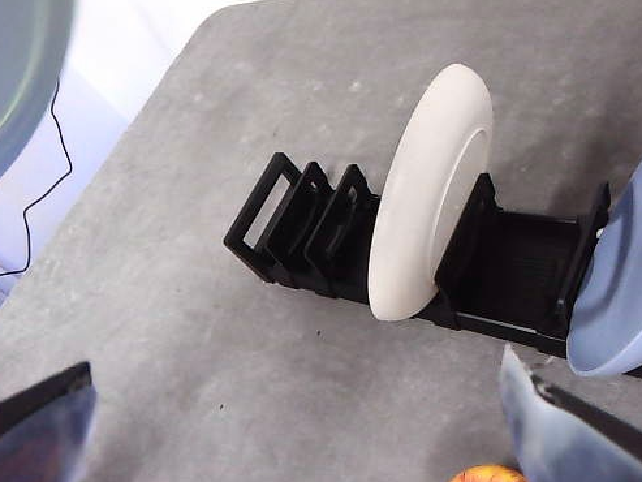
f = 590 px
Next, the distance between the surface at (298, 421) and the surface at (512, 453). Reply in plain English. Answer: Close to 0.185m.
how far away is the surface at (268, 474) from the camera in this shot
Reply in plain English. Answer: Looks like 0.504m.
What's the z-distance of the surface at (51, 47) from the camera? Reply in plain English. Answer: Somewhere near 0.224m.
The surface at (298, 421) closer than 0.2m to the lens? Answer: no
